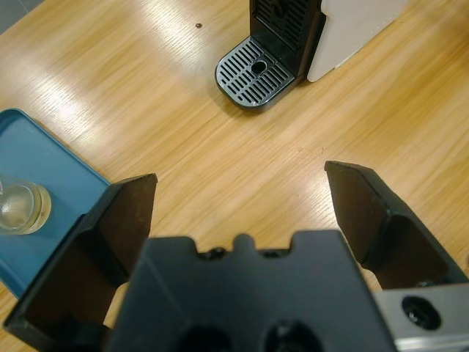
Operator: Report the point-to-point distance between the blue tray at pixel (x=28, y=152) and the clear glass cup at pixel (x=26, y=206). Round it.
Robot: Roughly 0.10 meters in a straight line.
